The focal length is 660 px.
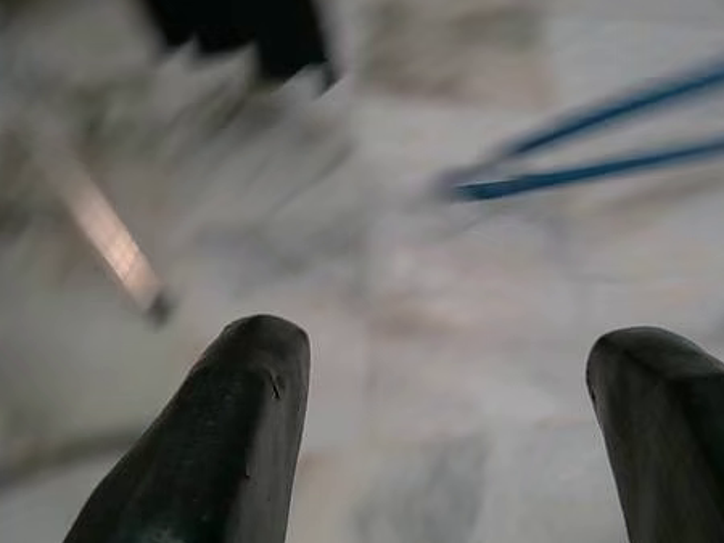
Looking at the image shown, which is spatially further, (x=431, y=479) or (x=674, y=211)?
(x=674, y=211)

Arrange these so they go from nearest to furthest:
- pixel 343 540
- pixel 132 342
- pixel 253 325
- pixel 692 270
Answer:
pixel 253 325 → pixel 343 540 → pixel 692 270 → pixel 132 342

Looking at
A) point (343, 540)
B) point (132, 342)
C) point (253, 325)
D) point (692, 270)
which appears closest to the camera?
point (253, 325)

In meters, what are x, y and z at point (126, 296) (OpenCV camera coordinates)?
(-0.336, 0.037, 0.964)

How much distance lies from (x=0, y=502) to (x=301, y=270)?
0.485m

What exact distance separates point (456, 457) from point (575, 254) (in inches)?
12.31

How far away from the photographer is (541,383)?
30.96 inches

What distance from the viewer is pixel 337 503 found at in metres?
0.766

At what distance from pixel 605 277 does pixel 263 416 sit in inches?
32.79

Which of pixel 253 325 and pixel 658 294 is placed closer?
pixel 253 325

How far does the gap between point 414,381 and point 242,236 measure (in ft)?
1.139

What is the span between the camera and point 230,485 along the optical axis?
6.0 cm

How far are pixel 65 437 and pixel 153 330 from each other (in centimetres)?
17.7

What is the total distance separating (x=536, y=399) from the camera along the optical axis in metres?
0.780

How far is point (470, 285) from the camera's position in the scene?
868mm

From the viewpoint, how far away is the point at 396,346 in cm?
84.6

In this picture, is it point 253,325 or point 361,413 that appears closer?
point 253,325

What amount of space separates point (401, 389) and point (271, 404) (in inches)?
29.90

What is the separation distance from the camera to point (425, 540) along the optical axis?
72.5cm

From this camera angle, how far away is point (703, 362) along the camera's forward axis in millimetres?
76

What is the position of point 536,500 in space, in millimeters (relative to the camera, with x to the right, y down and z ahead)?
(200, 262, 724)

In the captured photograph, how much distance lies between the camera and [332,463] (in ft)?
2.593

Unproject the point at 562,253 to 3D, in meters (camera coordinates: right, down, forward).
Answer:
(0.269, -0.024, 0.864)
